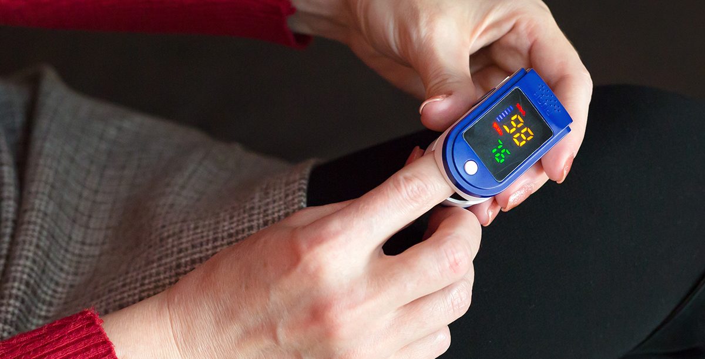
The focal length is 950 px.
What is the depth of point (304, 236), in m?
0.369
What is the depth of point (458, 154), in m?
0.383
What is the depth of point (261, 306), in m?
0.378
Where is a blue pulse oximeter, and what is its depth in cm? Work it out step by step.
Pixel: (499, 138)
Edge pixels: (444, 201), (551, 91)
Apparent size = √((551 − 444)² + (201 − 91)²) = 153 px
True size ≈ 6.3 cm
Distance = focal length × true size / apparent size = 950 × 6.3 / 153 = 39.1 cm
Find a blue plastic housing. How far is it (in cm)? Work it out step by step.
Pixel: (466, 153)
Edge pixels: (452, 182), (550, 90)
Apparent size = √((550 − 452)² + (182 − 90)²) = 134 px
True size ≈ 5.5 cm
Distance = focal length × true size / apparent size = 950 × 5.5 / 134 = 39.0 cm
